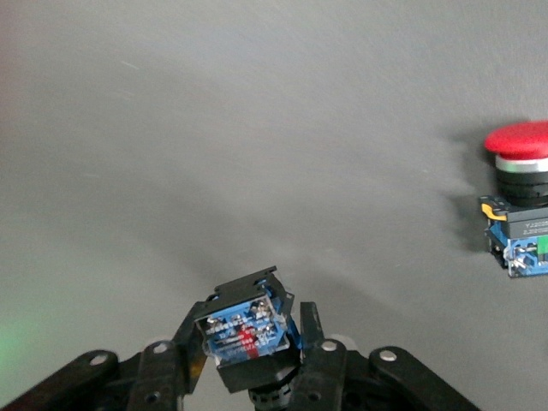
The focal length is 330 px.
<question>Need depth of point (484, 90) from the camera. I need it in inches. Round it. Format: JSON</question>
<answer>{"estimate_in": 7}</answer>
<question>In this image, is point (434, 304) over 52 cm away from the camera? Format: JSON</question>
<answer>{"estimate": false}</answer>
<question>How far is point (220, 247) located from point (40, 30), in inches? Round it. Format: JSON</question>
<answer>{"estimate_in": 7}</answer>
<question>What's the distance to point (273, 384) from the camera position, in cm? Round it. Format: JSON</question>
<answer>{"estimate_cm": 14}</answer>
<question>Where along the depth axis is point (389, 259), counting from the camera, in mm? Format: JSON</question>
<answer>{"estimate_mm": 219}</answer>
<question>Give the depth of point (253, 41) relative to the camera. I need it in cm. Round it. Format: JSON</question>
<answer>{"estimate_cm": 19}</answer>
